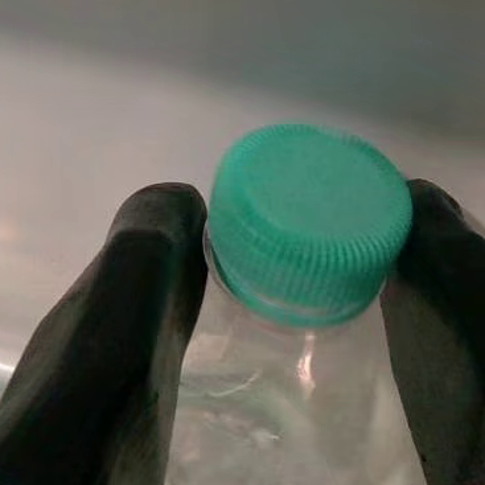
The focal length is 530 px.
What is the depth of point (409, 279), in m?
0.08
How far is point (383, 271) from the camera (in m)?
0.08
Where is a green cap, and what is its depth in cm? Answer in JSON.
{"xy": [311, 208], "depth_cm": 7.8}
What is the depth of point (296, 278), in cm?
7.5
